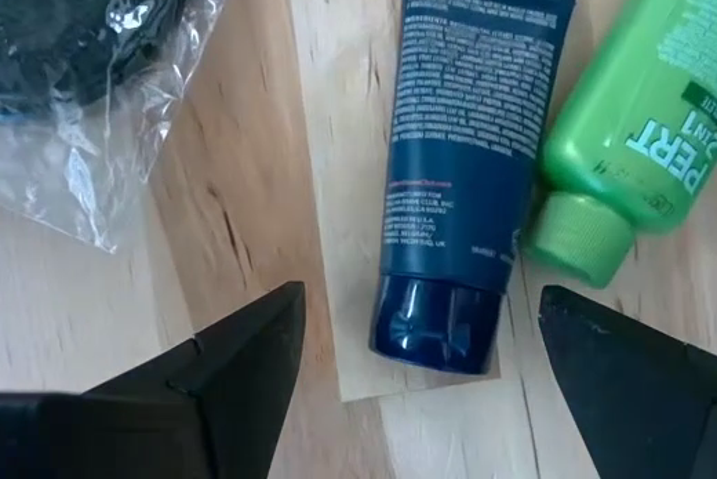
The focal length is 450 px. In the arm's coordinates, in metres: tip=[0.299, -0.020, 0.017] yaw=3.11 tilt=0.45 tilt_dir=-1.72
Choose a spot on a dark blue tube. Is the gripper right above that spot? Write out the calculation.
Dark blue tube: pixel (463, 189)
Where the gripper would land: (424, 312)
Offset right in the picture ~ 0.006 m
Offset up in the picture ~ 0.027 m
Picture right, in the arm's axes = (cos(yaw), sin(yaw)) = (cos(3.11), sin(3.11)) = (-1.000, 0.032)
Picture up, in the arm's axes = (-sin(yaw), cos(yaw)) = (-0.032, -1.000)
Move = offset right * picture right + offset up * picture up = 0.006 * (-1.000, 0.032) + 0.027 * (-0.032, -1.000) = (-0.007, -0.027) m
New position = tip + move = (0.299, -0.020) + (-0.007, -0.027) = (0.292, -0.047) m
Distance to move = sqrt((-0.007)**2 + (-0.027)**2) = 0.028 m
Lined up (within 0.02 m)? 0.028 >= 0.02, so no
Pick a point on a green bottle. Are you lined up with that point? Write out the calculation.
Green bottle: pixel (669, 113)
Where the gripper would land: (424, 312)
Offset right in the picture ~ 0.051 m
Offset up in the picture ~ 0.044 m
Picture right, in the arm's axes = (cos(yaw), sin(yaw)) = (cos(3.11), sin(3.11)) = (-1.000, 0.032)
Picture up, in the arm's axes = (-sin(yaw), cos(yaw)) = (-0.032, -1.000)
Move = offset right * picture right + offset up * picture up = 0.051 * (-1.000, 0.032) + 0.044 * (-0.032, -1.000) = (-0.052, -0.042) m
New position = tip + move = (0.299, -0.020) + (-0.052, -0.042) = (0.247, -0.062) m
Distance to move = sqrt((-0.052)**2 + (-0.042)**2) = 0.067 m
Lined up (within 0.02 m)? 0.067 >= 0.02, so no
